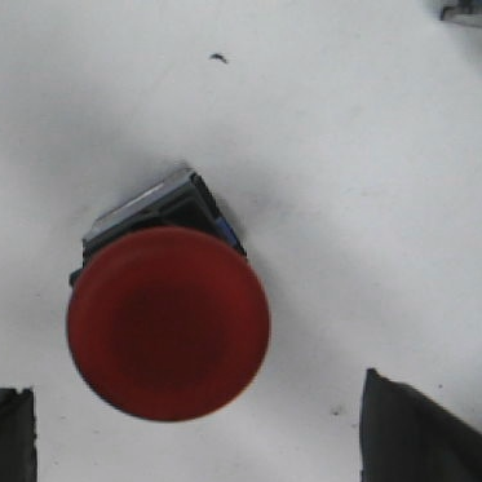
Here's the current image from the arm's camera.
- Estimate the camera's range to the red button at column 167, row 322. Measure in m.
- 0.12 m
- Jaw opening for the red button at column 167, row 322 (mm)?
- 38 mm
